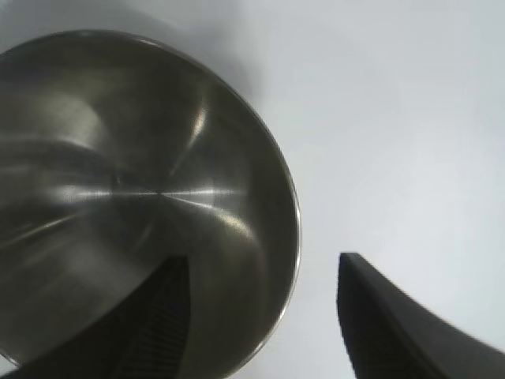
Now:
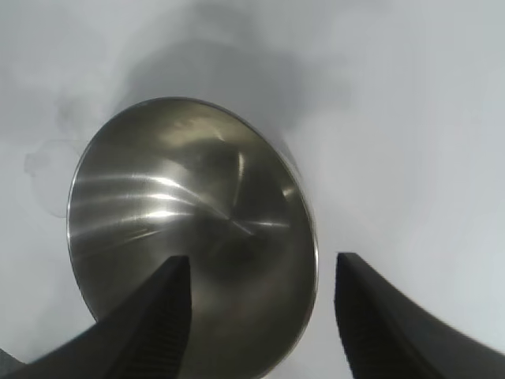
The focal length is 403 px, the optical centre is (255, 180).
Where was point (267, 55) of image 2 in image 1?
out of view
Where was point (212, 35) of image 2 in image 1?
out of view
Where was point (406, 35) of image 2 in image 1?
out of view
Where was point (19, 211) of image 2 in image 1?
out of view
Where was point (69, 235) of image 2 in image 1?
out of view
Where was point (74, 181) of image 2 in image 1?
out of view
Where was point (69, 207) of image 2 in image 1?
out of view
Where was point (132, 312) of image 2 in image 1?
on the gripper
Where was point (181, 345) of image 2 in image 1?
on the gripper
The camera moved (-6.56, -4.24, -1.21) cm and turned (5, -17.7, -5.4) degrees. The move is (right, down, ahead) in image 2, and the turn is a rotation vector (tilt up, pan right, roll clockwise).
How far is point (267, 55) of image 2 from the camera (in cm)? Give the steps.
Same point in image 1: out of view, so can't triangulate
Depth ≈ 34.6 cm
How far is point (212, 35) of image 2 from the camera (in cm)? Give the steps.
Same point in image 1: out of view, so can't triangulate
Depth ≈ 36.4 cm
